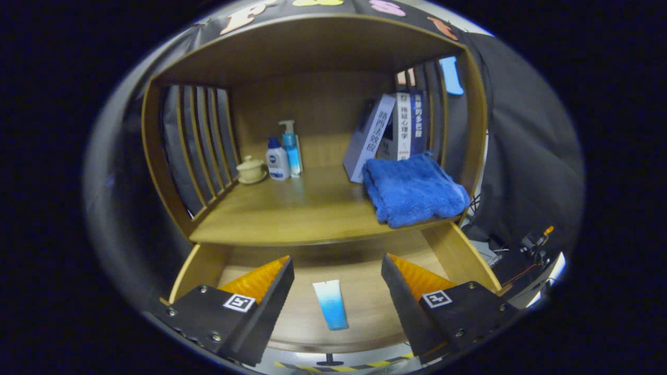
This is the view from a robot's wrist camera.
Q: The squat white bottle seen at (277, 163) from pixel (284, 169), distance in millimeters? Digits only.
A: 31
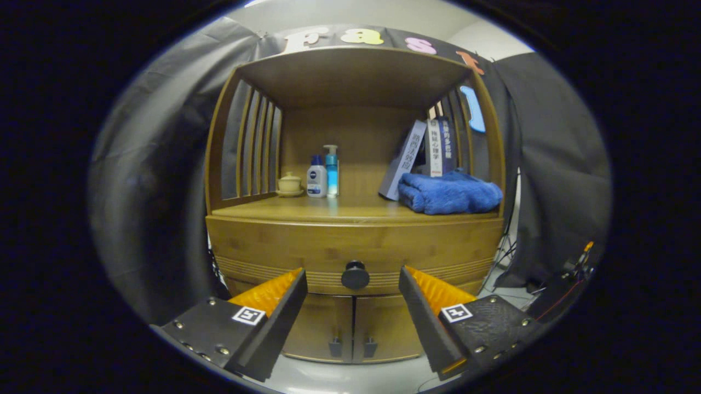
Q: The wooden cabinet seen at (355, 219) from the small lidded pot seen at (289, 184), distance in millimeters? Digits only.
A: 332
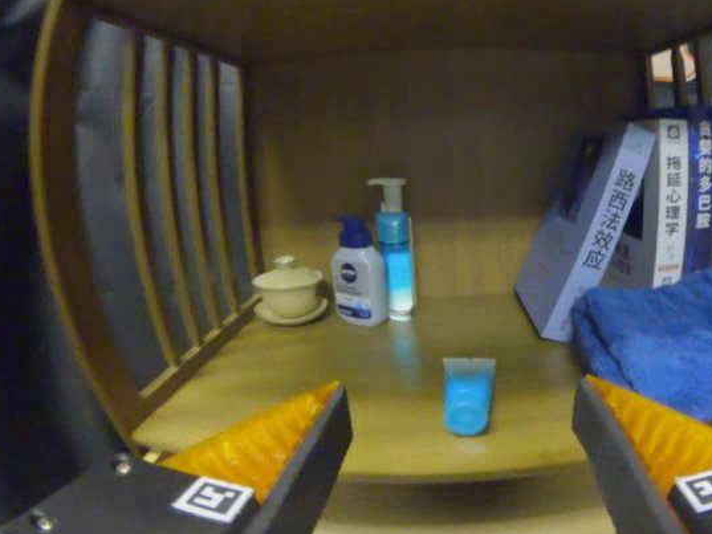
Q: The saucer seen at (287, 321) from pixel (499, 505), distance in millimeters? Digits only.
A: 331
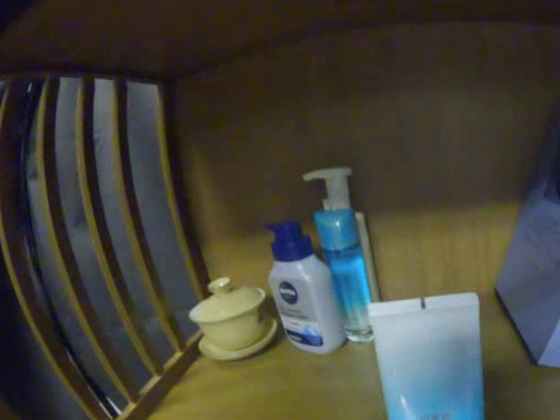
Q: The blue-and-white squeeze tube seen at (432, 412) from the white lotion bottle seen at (305, 296), distance in millimeters? Digits only.
A: 225
